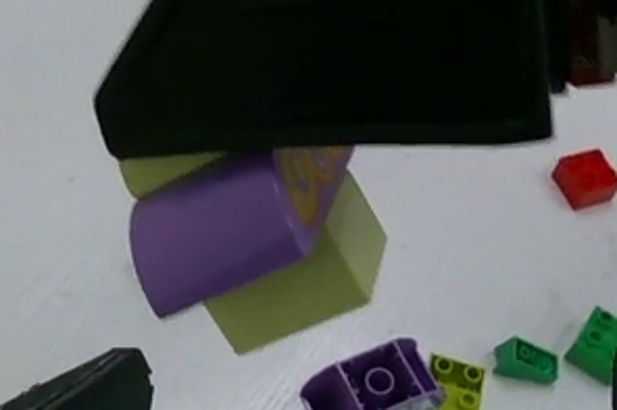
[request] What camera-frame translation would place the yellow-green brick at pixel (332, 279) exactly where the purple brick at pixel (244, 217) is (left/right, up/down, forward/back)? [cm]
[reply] left: 1.3, then up: 1.1, then back: 2.1
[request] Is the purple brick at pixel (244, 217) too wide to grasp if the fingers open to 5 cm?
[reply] nope
